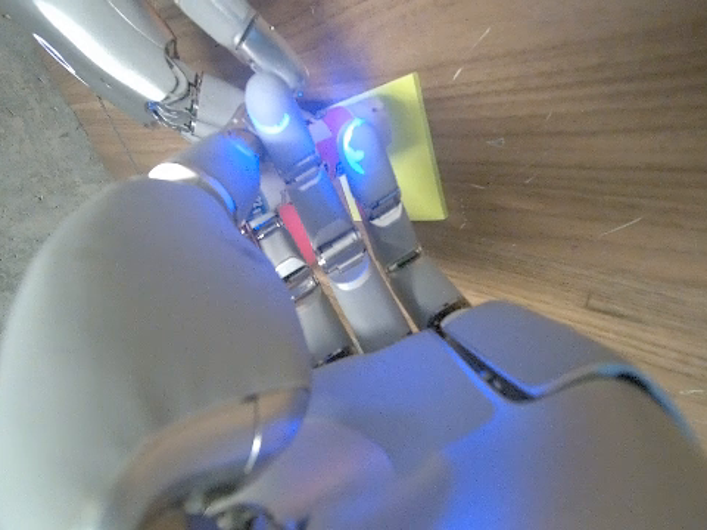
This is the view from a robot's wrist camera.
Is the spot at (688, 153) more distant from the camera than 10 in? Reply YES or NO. NO
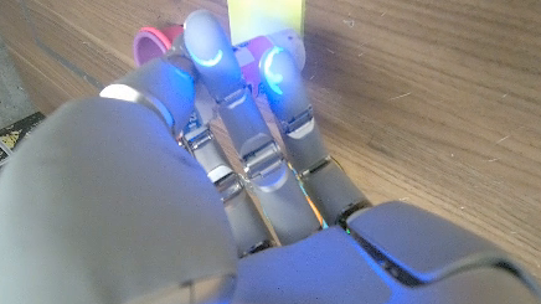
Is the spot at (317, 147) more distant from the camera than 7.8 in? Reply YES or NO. NO
